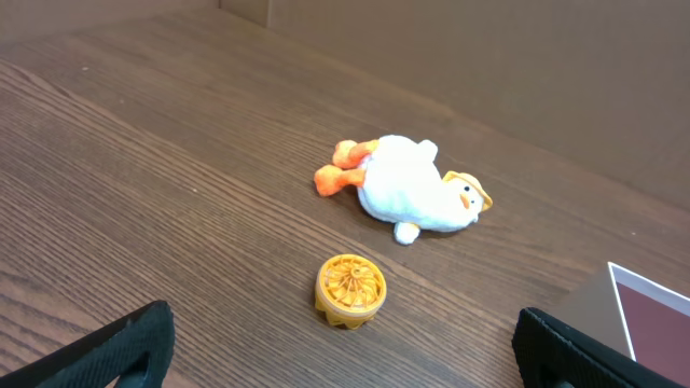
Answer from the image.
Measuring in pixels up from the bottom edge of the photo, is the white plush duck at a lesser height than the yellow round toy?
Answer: No.
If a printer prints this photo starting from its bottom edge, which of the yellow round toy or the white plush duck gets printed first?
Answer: The yellow round toy.
